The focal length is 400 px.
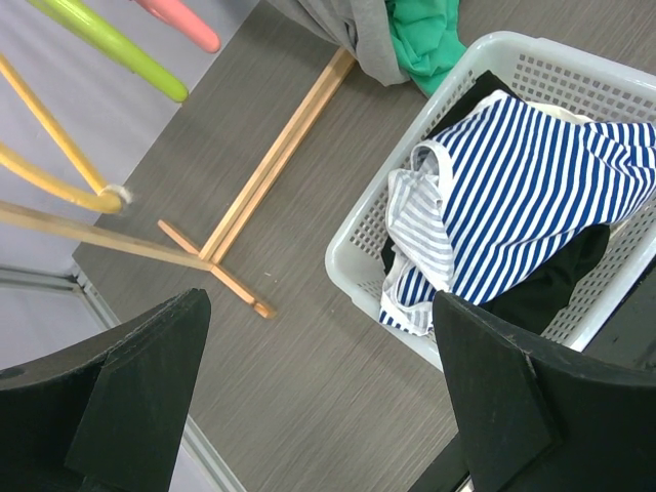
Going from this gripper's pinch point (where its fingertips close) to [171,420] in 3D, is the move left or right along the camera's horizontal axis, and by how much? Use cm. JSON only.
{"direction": "left", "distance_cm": 4.1}

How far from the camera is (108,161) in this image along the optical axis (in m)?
0.715

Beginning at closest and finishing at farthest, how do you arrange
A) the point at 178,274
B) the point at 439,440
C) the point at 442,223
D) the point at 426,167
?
the point at 442,223
the point at 426,167
the point at 439,440
the point at 178,274

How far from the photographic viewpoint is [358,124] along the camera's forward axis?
60.8 cm

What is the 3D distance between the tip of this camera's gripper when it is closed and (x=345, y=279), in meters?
0.307

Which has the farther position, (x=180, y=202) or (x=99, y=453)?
(x=180, y=202)

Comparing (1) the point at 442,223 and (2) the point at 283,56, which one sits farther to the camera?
(2) the point at 283,56

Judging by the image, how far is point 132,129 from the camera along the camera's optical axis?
0.713m

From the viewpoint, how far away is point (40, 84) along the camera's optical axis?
1.876ft

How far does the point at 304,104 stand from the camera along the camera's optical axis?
1.991ft

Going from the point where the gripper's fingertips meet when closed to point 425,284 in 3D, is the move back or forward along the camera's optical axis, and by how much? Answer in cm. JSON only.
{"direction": "forward", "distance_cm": 23.2}

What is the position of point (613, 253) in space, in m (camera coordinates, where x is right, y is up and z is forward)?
(0.289, -0.006, 0.403)

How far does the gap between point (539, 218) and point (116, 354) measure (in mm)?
344

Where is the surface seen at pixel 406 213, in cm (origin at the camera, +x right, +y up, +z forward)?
(6.7, 3.0, 35.0)

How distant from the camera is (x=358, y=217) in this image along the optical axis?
18.25 inches

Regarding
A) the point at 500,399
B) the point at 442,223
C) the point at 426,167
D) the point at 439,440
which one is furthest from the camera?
the point at 439,440

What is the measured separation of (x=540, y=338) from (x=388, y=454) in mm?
468

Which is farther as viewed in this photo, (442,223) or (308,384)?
(308,384)

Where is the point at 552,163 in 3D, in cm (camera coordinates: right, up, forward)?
(20.2, 7.6, 36.0)

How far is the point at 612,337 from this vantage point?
0.439 meters

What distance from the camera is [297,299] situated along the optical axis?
58.5 cm

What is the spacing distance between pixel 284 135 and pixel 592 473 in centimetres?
58.9

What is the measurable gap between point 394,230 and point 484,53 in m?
0.255

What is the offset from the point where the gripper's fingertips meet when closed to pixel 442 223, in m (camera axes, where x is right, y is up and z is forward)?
(0.099, 0.038, 0.189)

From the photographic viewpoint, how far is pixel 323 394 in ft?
1.782

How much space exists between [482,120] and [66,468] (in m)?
0.408

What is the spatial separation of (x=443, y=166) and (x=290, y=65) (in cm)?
43.0
